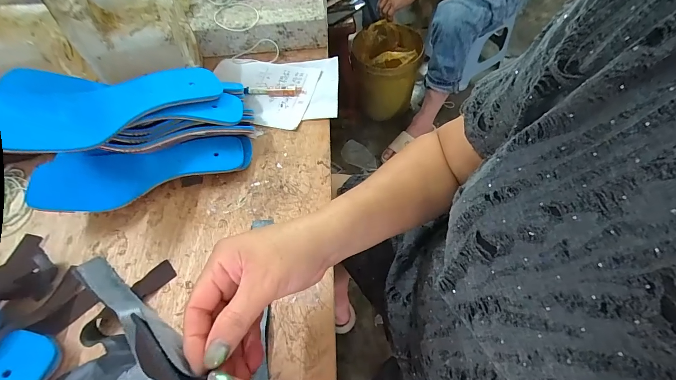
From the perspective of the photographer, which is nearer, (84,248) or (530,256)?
(530,256)

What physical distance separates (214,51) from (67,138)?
300mm

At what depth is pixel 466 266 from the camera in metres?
0.243

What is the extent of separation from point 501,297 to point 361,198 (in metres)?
0.135

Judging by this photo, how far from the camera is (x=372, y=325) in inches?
38.50

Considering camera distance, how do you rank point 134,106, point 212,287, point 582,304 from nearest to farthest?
point 582,304 → point 212,287 → point 134,106

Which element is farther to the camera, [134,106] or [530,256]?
[134,106]

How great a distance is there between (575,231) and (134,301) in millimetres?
403

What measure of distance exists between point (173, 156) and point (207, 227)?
106 millimetres

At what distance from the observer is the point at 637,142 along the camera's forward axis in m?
0.164

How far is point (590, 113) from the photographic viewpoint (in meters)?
0.183

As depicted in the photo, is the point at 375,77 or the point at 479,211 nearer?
the point at 479,211

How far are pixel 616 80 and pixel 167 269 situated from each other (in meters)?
0.430

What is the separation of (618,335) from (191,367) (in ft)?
0.794

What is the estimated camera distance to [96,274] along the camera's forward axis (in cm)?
35.9

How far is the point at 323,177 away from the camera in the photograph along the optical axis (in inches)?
16.51

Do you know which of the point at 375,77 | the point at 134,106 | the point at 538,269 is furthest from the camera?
the point at 375,77

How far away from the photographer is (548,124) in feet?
0.648

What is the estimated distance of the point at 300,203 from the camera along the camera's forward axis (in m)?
0.402

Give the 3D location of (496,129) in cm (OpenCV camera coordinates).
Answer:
(13.9, -5.3, 27.8)

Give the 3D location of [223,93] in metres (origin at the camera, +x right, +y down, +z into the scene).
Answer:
(-0.151, -0.127, 0.416)

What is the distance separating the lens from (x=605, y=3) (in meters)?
0.188

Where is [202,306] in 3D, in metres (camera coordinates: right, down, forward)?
(-0.094, 0.080, 0.219)
